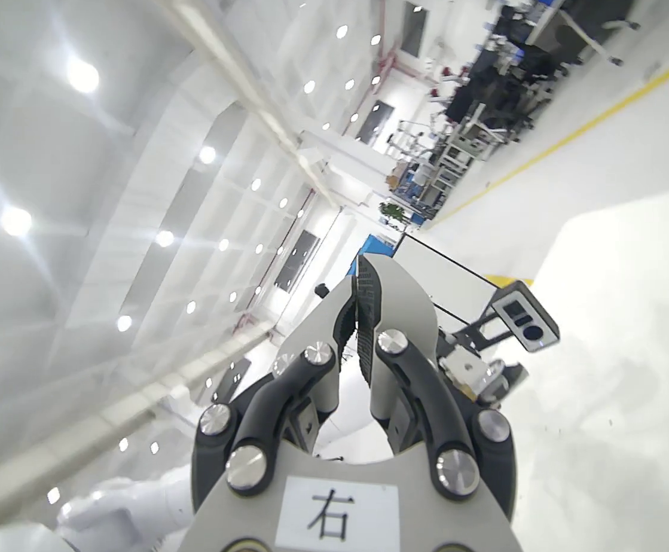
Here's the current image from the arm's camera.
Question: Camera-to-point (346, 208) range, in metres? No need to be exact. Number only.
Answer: 6.1

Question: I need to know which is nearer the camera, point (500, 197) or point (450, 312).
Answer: point (450, 312)

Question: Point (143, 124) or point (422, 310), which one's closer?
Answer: point (422, 310)

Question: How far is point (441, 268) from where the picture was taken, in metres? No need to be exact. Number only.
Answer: 2.2

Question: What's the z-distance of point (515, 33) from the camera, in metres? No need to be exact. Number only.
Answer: 3.0

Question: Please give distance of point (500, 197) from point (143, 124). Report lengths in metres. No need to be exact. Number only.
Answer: 4.0

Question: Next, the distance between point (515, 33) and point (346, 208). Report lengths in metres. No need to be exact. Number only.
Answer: 3.8

